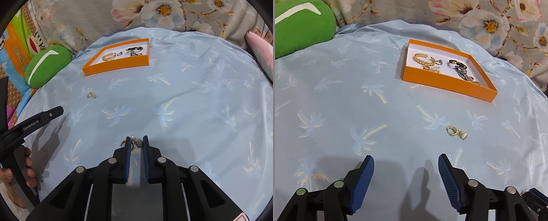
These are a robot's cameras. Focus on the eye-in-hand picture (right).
Prompt: The point at column 372, row 150 — depth?
1) 3.8 inches 2) 5.4 inches 3) 2.7 inches
Response: 2

Prompt: farther from camera: the point at column 469, row 203 than the point at column 344, row 31?
1) No 2) Yes
Response: 1

Prompt: Tell me the distance between the camera and the point at column 405, row 29.
1) 162.0 inches 2) 75.5 inches 3) 35.2 inches 4) 16.4 inches
Response: 4

Prompt: What's the range from the camera to the point at column 422, row 125?
1) 28.0 inches 2) 7.1 inches 3) 11.2 inches 4) 17.7 inches
Response: 2

Prompt: Which has the larger depth value, the point at column 394, row 83 or the point at column 412, row 180?
1) the point at column 394, row 83 2) the point at column 412, row 180
Response: 1

Prompt: Estimate the distance that separates the point at column 405, row 29 and the point at column 469, row 203.
1) 27.4 inches 2) 19.2 inches
Response: 2

